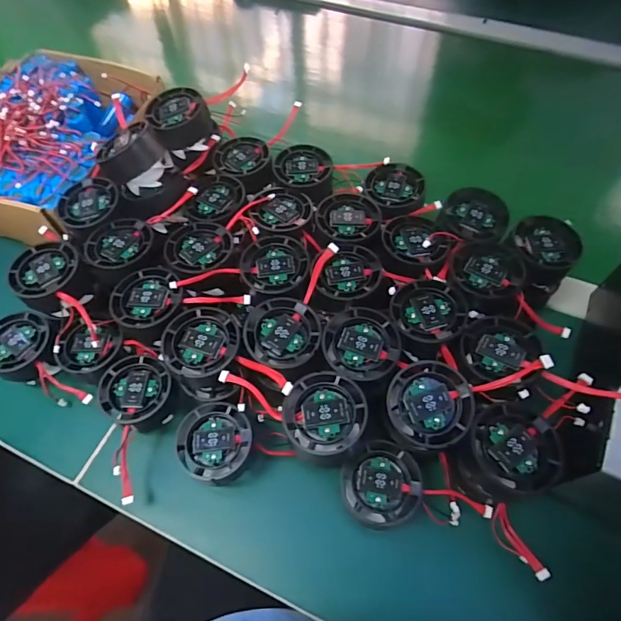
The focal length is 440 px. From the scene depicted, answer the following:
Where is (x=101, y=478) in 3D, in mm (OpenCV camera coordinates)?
(-159, 128, 333)

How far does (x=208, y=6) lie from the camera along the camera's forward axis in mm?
2252

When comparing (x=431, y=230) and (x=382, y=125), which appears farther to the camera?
(x=382, y=125)

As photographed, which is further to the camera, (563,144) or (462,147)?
(462,147)

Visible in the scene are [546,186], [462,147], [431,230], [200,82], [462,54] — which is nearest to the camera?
[431,230]

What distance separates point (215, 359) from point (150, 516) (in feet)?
0.43

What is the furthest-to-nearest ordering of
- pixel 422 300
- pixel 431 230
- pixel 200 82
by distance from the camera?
pixel 200 82 > pixel 431 230 > pixel 422 300

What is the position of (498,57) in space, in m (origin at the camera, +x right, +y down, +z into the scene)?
(0.458, -0.617, 1.070)

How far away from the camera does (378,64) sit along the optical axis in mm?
1975

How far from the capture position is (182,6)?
2195 mm

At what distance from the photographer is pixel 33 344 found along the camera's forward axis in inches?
13.57

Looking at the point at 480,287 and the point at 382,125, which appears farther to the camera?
the point at 382,125

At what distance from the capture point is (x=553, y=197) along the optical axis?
39.01 inches

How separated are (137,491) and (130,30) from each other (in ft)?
3.57

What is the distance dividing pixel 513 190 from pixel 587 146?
279mm

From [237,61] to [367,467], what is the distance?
2664mm

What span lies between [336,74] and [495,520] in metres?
2.48

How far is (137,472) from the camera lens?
330 millimetres

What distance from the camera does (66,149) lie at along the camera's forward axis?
41.3 cm

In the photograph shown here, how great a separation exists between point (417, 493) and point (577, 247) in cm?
21.6

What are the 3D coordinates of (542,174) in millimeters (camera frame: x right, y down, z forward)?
(538, -315, 1019)

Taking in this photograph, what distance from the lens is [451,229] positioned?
0.35 meters

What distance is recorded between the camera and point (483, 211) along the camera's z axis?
35.6 cm
